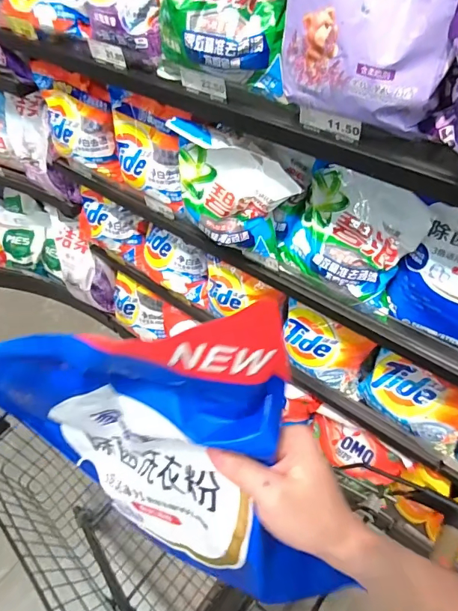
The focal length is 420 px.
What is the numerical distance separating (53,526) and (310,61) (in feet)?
3.206

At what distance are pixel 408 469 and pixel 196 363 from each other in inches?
38.52

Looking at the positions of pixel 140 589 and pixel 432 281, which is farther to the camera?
pixel 140 589

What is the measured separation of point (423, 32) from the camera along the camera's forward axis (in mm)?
413

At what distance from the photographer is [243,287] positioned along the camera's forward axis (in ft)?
3.296

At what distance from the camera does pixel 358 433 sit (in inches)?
43.63

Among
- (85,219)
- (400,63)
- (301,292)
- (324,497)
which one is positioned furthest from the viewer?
(85,219)

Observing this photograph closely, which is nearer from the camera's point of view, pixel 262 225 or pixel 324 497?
pixel 324 497

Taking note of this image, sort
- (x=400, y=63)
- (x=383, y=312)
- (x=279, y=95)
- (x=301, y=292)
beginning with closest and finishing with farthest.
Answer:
(x=400, y=63), (x=279, y=95), (x=383, y=312), (x=301, y=292)

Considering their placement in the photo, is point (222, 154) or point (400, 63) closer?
point (400, 63)

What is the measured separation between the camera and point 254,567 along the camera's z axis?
27.3cm

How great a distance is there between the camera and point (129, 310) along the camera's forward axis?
1495 mm

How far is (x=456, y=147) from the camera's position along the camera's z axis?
1.520 ft

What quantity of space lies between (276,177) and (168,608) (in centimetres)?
89.9

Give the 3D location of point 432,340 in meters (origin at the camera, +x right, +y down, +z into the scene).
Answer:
(0.342, 0.059, 0.709)

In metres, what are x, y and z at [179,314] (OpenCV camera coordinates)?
(-0.162, 0.030, 1.368)

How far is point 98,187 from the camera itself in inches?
45.98

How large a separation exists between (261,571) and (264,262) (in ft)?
2.086

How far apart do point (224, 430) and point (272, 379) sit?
0.143 ft

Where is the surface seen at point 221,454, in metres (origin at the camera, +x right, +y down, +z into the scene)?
(-0.005, 0.094, 0.267)

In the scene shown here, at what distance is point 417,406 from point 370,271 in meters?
0.346

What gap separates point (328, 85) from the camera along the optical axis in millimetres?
496

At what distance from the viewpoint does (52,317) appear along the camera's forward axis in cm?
200.9
